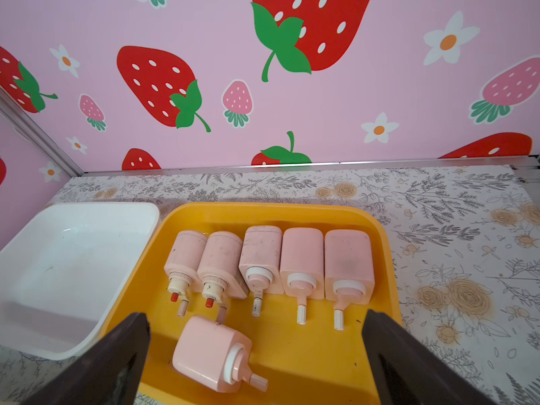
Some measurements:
The lateral move that lines the hand up with the orange storage box at (x=384, y=245) is 15.3 cm to the right.
Depth-wise, along the approach, the orange storage box at (x=384, y=245) lies in front of the fingers by 15.9 cm.
